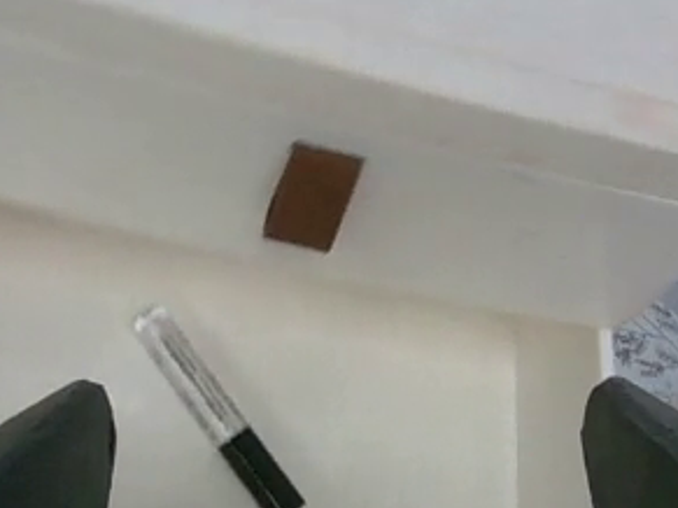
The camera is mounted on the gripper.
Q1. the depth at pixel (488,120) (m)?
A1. About 0.26 m.

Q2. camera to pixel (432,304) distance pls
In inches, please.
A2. Its depth is about 16 in.

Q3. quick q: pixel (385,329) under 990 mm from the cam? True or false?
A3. True

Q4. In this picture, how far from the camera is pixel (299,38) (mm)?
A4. Somewhere near 246 mm.

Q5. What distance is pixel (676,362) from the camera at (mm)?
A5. It's 551 mm away.

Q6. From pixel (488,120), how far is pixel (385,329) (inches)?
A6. I get 6 in.

